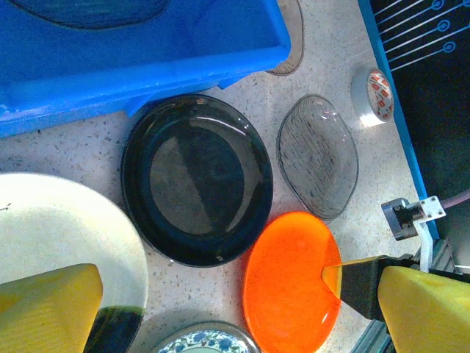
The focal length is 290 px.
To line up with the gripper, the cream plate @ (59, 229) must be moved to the right in this image.
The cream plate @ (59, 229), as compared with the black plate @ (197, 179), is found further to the left in the image.
